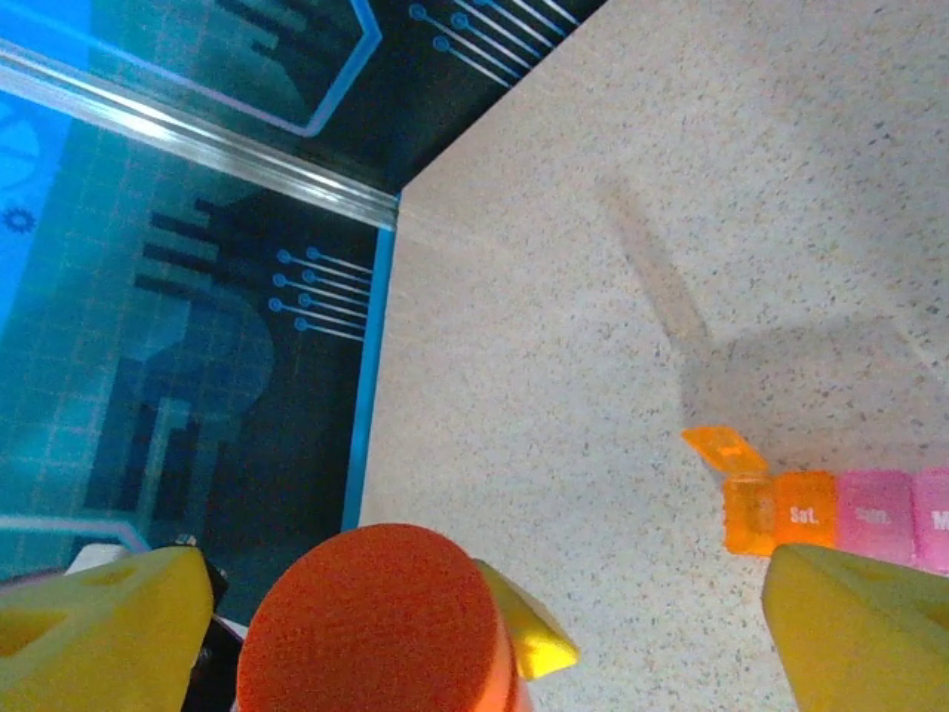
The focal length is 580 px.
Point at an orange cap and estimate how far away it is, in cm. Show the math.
Pixel: (372, 623)
Opposite edges: (254, 617), (501, 617)
Size in pixels = 501 - 254 = 247 px
Real size ≈ 4.9 cm
Distance from the camera = focal length * real size / size in pixels = 580 * 4.9 / 247 = 11.5 cm
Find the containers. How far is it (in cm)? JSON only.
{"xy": [831, 512], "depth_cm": 25.3}
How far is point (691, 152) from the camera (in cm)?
40.1
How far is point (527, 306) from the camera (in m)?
0.524
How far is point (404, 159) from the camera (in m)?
0.810
